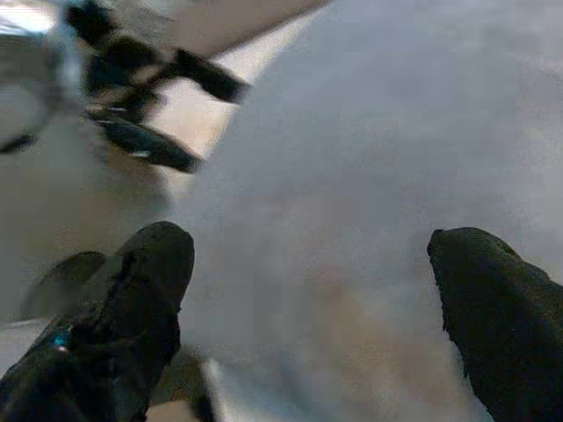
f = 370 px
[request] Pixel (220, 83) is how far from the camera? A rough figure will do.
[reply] ~0.28 m
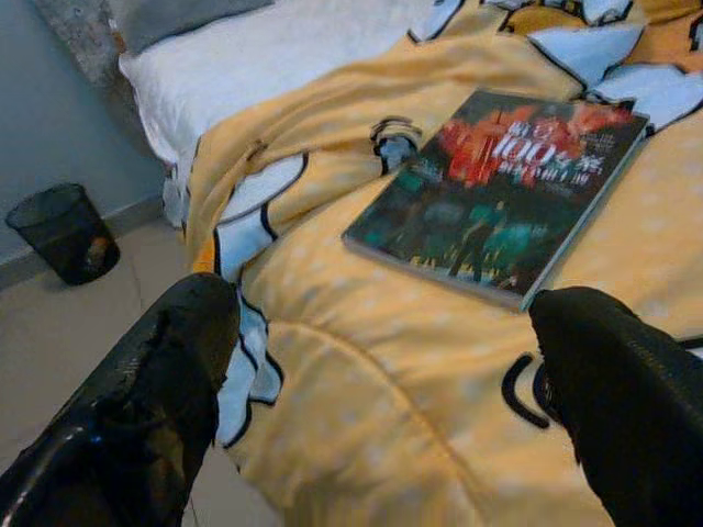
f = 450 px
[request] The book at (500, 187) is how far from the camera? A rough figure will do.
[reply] ~0.31 m
